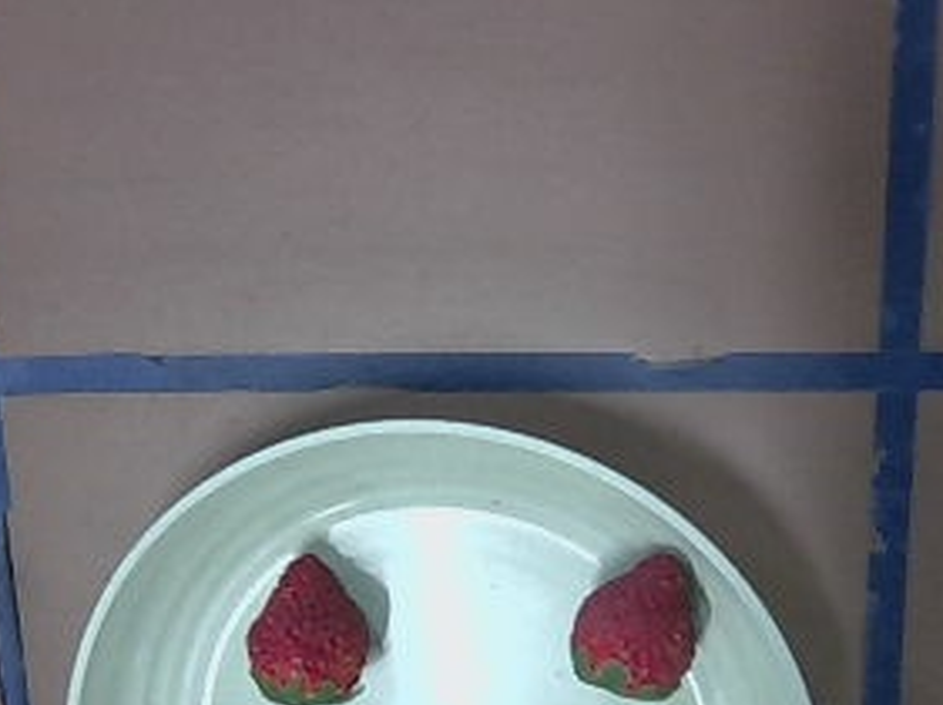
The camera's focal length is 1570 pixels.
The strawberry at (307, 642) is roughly 0.028 metres across.
